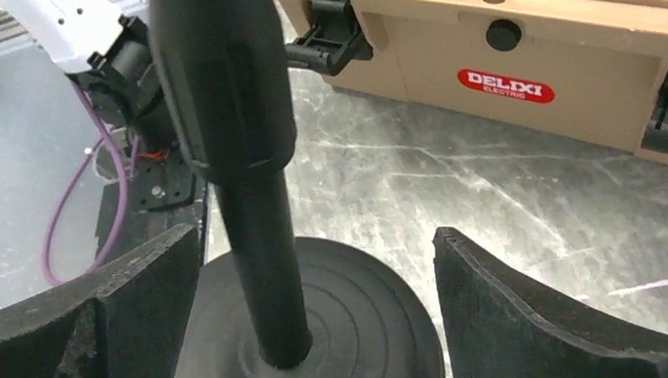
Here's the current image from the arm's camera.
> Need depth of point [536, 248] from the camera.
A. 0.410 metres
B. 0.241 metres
A.
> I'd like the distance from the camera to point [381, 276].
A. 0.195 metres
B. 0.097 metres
A.
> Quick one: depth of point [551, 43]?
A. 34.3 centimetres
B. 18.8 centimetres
A.
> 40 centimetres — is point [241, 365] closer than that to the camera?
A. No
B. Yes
B.
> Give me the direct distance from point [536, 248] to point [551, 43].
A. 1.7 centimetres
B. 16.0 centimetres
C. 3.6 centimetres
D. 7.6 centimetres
B.
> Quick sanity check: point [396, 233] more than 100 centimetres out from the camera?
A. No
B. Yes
A.
